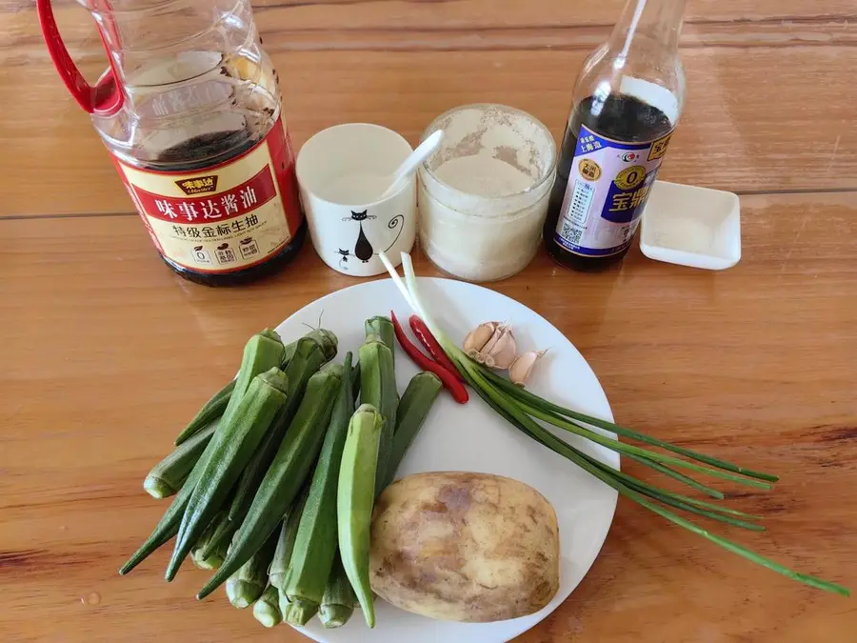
(1) Depth to the white ceramic cup at pixel (354, 195), please.
1. 711 millimetres
2. 98 millimetres
3. 367 millimetres
4. 190 millimetres
Solution: 1.
(2) From where this photo was taken, how far away is the green onion at pixel (612, 477)?
1. 1112 millimetres
2. 317 millimetres
3. 169 millimetres
4. 593 millimetres
Solution: 4.
(3) Please report the distance between the lens and the potato at pixel (465, 548).
1. 3980 millimetres
2. 2049 millimetres
3. 543 millimetres
4. 1055 millimetres
Solution: 3.
(4) The glass jar at pixel (486, 191) and the green okra at pixel (320, 512): which of them is farther from the lens?
1. the glass jar
2. the green okra
Solution: 1.
(5) Which is farther out, the small white square dish at pixel (691, 226) or pixel (634, 157)?
1. the small white square dish at pixel (691, 226)
2. pixel (634, 157)
Solution: 1.
(6) Camera distance of pixel (424, 537)?
1. 3695 millimetres
2. 1034 millimetres
3. 1954 millimetres
4. 547 millimetres
Solution: 4.
(7) distance camera pixel (525, 417)
1. 220 millimetres
2. 1036 millimetres
3. 368 millimetres
4. 618 millimetres
Solution: 4.
(8) distance the green okra at pixel (320, 512) and the potato at pixel (465, 548)
1. 43 millimetres
2. 83 millimetres
Solution: 2.
